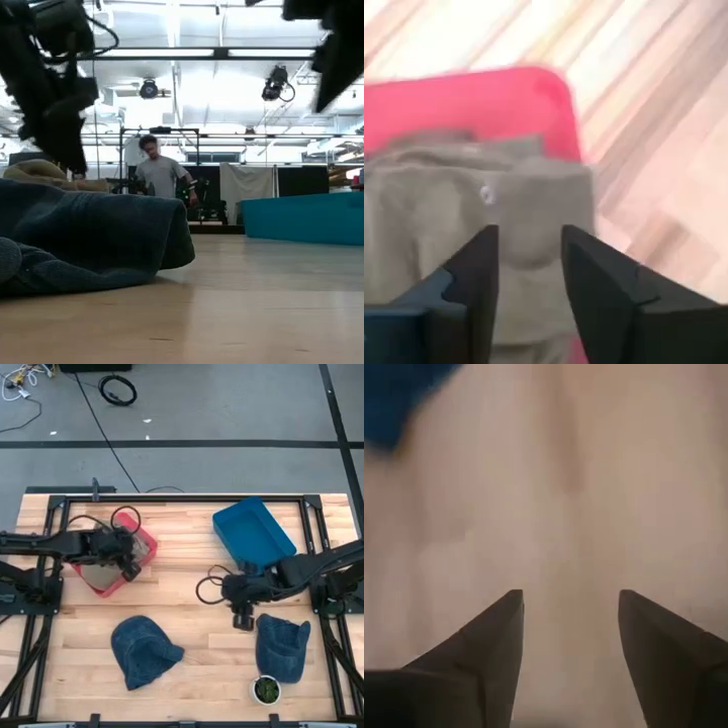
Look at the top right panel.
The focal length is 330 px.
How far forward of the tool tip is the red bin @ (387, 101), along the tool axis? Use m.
0.149 metres
